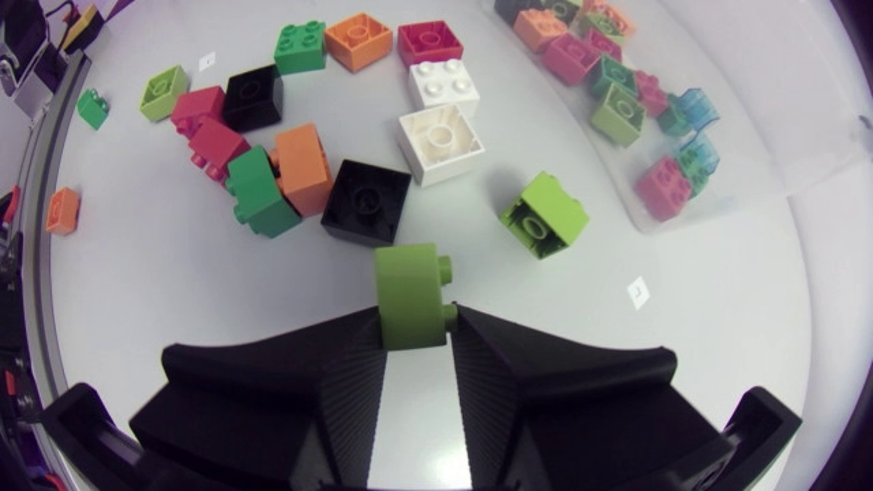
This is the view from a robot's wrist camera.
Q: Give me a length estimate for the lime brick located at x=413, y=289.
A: 3.1 cm
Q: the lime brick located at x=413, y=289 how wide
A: 1.9 cm
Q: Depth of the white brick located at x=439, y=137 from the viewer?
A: 14.8 cm
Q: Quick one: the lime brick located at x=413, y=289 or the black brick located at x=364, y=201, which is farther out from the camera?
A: the black brick
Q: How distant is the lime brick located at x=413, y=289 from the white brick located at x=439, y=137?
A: 8.7 cm
